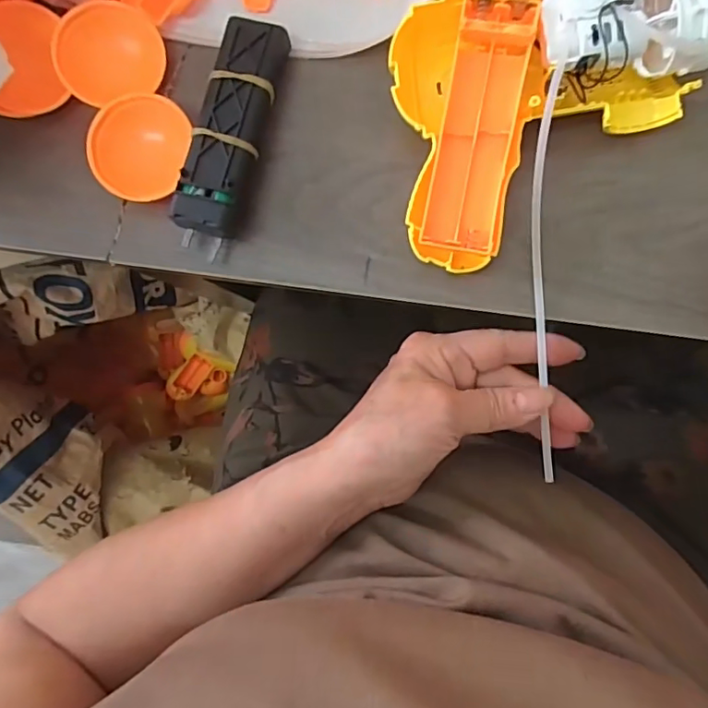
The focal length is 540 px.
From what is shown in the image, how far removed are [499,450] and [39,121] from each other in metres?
0.315

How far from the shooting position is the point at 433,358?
0.260 metres

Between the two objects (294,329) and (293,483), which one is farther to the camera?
(294,329)

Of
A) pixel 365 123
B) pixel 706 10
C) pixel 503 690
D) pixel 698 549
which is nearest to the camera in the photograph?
pixel 503 690

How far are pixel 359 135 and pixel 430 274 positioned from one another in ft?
0.273

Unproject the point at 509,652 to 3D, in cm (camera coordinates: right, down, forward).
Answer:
(5.1, 9.8, 18.2)

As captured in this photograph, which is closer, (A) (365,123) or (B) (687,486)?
(A) (365,123)

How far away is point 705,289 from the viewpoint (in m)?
0.259

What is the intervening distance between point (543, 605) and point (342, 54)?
285mm

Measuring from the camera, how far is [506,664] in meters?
0.178

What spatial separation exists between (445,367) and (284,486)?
95mm

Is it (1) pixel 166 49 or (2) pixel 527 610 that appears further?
(1) pixel 166 49

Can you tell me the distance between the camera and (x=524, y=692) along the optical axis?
17.1 cm

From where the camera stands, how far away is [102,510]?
1.872ft

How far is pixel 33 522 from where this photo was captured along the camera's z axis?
0.532 m

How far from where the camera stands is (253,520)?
0.259m

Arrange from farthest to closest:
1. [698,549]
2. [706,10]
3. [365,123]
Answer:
[698,549] → [365,123] → [706,10]

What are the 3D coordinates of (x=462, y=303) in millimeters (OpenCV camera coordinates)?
(54, -26, 271)

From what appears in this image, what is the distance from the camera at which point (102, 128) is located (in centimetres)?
27.2

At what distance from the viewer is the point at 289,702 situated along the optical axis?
16.1 centimetres

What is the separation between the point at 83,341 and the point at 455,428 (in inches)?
28.37

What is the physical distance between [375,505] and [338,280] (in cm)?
11.3

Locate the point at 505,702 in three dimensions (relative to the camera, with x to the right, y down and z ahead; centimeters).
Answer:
(4.6, 10.5, 16.7)
